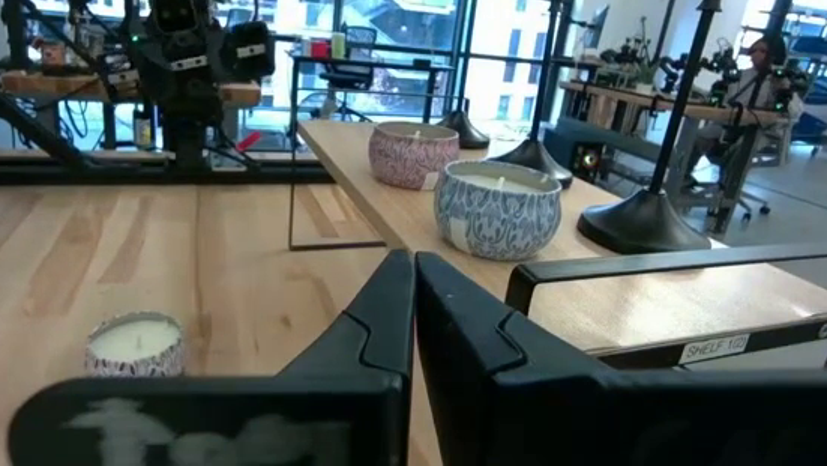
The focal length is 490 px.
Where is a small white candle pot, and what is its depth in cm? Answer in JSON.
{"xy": [134, 344], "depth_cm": 33.0}
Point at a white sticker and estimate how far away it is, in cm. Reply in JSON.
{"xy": [715, 347], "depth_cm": 19.4}
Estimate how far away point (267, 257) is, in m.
0.525
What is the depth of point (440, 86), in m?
4.670
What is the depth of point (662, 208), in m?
0.265
